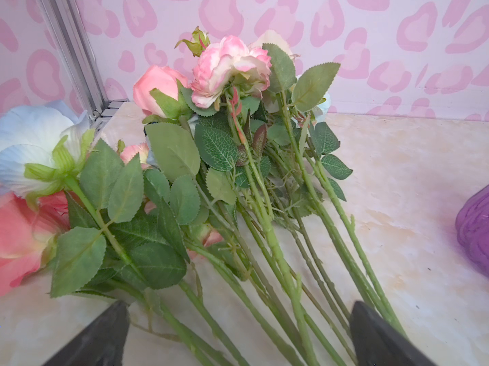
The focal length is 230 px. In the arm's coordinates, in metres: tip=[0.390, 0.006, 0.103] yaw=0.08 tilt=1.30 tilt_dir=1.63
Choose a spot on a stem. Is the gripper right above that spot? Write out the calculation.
Stem: pixel (216, 330)
Where the gripper would land: (232, 365)
Error right in the image ~ -0.012 m
Error up in the image ~ 0.017 m
Image right, in the arm's axes = (cos(yaw), sin(yaw)) = (cos(0.08), sin(0.08)) = (0.997, 0.080)
Image up, in the arm's axes = (-sin(yaw), cos(yaw)) = (-0.080, 0.997)
Move = error right * image right + error up * image up = -0.012 * (0.997, 0.080) + 0.017 * (-0.080, 0.997) = (-0.013, 0.016) m
New position = tip + move = (0.390, 0.006) + (-0.013, 0.016) = (0.377, 0.022) m
Distance to move = sqrt((-0.013)**2 + 0.016**2) = 0.021 m
Lined up (within 0.02 m)? 0.021 >= 0.02, so no
